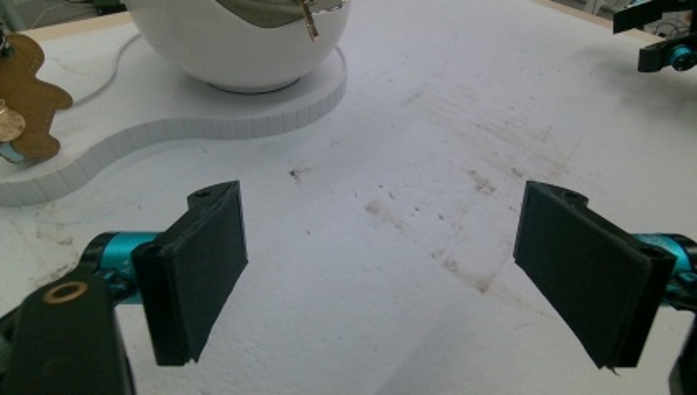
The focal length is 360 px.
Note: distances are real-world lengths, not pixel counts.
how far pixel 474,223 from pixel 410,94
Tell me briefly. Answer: Just about 13.3 centimeters.
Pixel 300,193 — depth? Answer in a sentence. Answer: That's 20.1 centimeters.
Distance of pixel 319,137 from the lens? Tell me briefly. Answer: 23.7 centimeters from the camera.
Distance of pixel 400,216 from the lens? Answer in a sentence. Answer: It's about 19.8 centimeters away.
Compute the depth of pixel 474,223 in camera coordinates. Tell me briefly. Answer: Around 20.0 centimeters.
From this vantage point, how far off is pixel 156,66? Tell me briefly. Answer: Estimated at 25.2 centimeters.
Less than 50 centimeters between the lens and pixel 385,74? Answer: yes
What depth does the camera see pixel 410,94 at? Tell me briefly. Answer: About 28.8 centimeters from the camera.
